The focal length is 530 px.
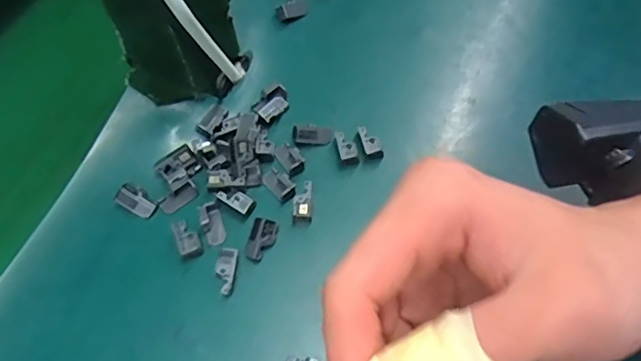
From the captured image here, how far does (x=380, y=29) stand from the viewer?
35.4 centimetres

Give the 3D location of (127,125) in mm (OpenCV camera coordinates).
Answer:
(-112, -32, 306)

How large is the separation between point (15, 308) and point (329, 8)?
262 millimetres

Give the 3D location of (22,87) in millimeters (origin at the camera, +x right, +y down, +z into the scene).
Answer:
(-195, -61, 345)

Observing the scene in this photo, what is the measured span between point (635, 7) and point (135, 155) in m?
0.349

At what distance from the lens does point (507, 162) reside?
0.303 metres

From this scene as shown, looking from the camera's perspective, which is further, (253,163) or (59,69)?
(59,69)

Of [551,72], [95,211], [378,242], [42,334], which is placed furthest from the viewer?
[551,72]

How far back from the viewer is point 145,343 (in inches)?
10.20

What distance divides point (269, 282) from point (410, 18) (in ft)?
0.663

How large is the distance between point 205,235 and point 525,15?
26.2cm

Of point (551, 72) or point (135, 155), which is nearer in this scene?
point (135, 155)

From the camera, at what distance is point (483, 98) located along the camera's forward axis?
0.330 metres

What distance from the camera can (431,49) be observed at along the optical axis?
0.344 meters

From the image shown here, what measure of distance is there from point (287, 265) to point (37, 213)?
5.99 inches

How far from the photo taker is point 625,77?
338 millimetres

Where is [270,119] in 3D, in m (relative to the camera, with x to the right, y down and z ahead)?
(-0.030, -0.036, 0.313)

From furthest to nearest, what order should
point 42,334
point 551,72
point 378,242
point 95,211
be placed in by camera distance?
point 551,72, point 95,211, point 42,334, point 378,242

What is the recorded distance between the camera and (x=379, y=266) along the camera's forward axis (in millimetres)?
159

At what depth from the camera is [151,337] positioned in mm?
261

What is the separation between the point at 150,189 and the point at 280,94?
0.315ft

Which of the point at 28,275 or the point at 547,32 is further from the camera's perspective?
the point at 547,32

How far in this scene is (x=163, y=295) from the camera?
0.888 ft
